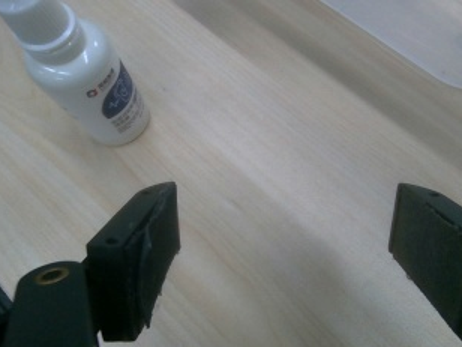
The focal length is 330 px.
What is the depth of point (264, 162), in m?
0.15
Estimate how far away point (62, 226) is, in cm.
14.4
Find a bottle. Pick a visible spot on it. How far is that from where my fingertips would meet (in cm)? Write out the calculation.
Where the fingertips would meet: pixel (280, 199), depth ≈ 11.2 cm
Bottle: pixel (81, 77), depth ≈ 11.2 cm
Ahead = object depth - fingertip depth = 11.2 - 11.2 = 0.0 cm
Right of the fingertips ≈ -6.9 cm
Down from the fingertips ≈ -4.2 cm
Total distance = sqrt(ahead^2 + right^2 + down^2) = sqrt(0.0^2 + (-6.9)^2 + (-4.2)^2) = 8.1 cm
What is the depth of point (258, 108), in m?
0.16
